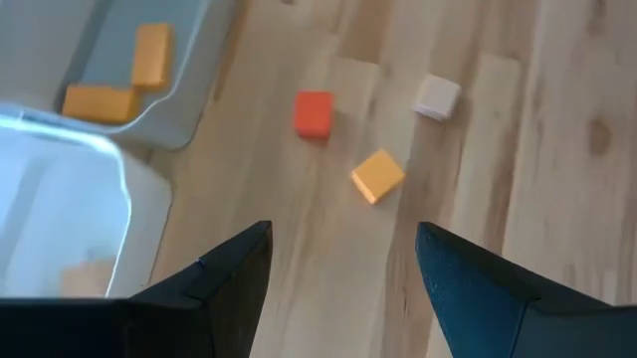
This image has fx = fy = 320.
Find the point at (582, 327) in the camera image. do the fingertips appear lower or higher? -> Higher
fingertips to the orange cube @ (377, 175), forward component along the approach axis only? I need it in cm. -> About 13.9 cm
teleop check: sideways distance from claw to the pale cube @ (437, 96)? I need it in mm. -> Right: 88 mm
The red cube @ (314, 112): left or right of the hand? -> Left
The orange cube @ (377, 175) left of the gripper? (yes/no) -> No
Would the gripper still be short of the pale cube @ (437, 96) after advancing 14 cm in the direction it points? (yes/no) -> Yes
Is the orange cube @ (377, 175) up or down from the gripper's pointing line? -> Down
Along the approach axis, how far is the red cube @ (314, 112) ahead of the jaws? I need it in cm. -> About 16.7 cm
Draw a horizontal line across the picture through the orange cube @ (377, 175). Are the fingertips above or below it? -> Below
